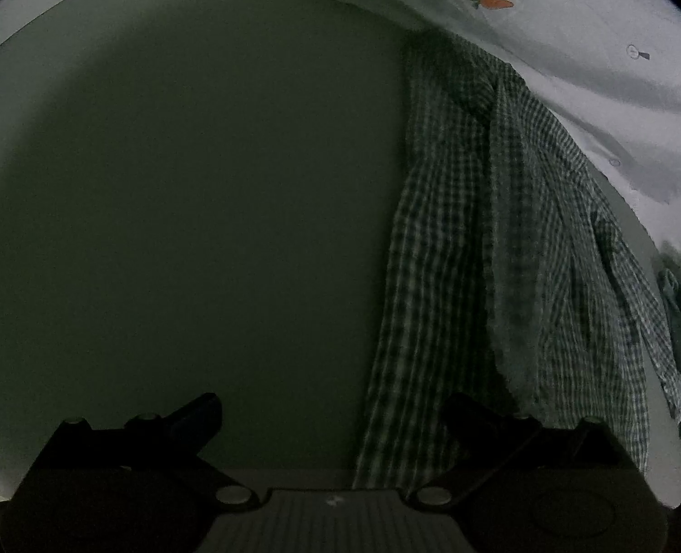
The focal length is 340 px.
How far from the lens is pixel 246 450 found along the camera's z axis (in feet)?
0.515

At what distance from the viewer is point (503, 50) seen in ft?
1.385

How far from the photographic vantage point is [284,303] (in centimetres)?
19.9

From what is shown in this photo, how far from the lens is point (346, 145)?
0.906 ft

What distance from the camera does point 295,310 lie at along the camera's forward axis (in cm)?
20.0

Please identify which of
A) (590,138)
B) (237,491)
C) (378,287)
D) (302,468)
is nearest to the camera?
(237,491)

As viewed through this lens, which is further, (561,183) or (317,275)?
(561,183)

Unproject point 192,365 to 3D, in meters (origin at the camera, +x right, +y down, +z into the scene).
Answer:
(-0.080, 0.047, 0.167)

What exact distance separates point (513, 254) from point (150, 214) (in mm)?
256

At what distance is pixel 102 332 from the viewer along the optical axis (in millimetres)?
155

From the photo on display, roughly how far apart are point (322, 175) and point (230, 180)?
0.070m

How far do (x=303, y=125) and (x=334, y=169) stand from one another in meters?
0.054

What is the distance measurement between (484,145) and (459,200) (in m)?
0.086

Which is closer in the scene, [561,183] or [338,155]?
[338,155]

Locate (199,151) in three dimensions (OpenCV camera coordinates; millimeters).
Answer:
(-103, -94, 225)

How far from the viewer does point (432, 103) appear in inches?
12.91

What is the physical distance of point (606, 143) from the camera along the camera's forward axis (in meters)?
0.480

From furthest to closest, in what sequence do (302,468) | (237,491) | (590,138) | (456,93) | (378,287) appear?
(590,138)
(456,93)
(378,287)
(302,468)
(237,491)

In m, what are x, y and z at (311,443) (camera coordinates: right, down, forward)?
(-0.016, 0.091, 0.169)

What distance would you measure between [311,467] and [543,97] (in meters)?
0.650

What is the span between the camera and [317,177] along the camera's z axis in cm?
24.9

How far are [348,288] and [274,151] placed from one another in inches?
4.82

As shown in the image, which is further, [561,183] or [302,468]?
[561,183]
